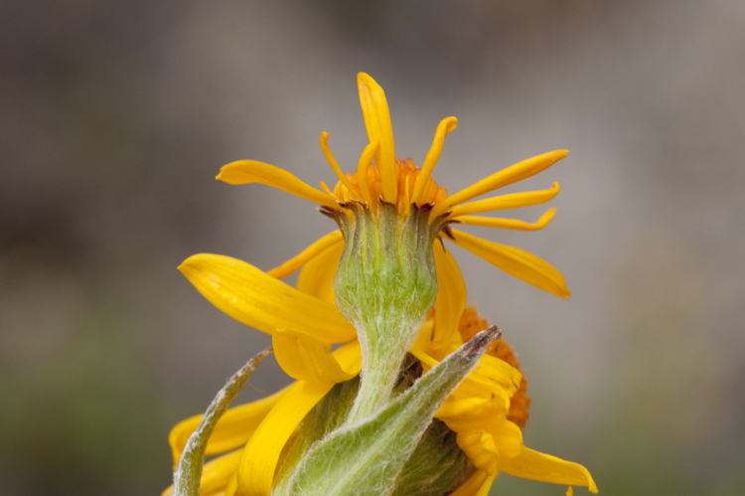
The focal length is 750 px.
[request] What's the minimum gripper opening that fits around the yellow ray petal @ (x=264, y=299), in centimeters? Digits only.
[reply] 0.3
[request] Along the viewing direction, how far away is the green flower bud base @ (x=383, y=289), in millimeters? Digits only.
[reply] 46
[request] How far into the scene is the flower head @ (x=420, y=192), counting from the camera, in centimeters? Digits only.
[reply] 4.8
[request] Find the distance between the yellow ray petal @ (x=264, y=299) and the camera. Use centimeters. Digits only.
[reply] 4.8
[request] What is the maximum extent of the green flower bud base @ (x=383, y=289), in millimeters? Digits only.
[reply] 13
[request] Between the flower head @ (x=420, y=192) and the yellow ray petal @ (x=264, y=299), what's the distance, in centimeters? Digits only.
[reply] 1.2
